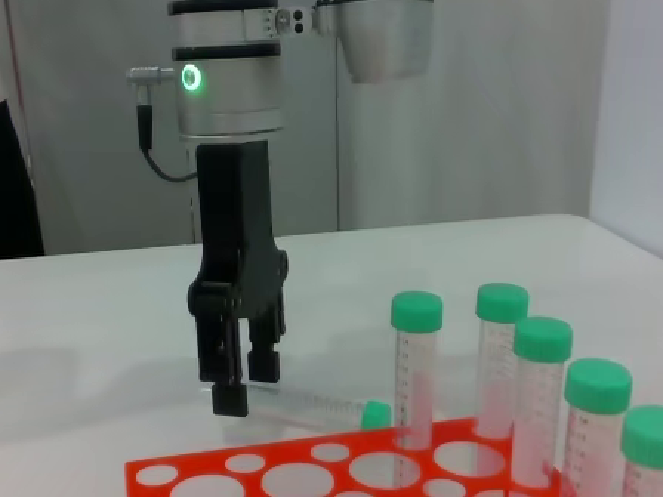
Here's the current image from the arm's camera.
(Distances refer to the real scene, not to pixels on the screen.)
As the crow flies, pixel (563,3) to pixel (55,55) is 121 centimeters.
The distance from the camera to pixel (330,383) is 58 centimeters.
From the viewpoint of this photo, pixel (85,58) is 195 centimeters away.
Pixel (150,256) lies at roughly 79 centimeters from the camera.
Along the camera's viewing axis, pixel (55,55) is 194 centimeters out.
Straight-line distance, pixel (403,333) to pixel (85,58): 173 centimeters.
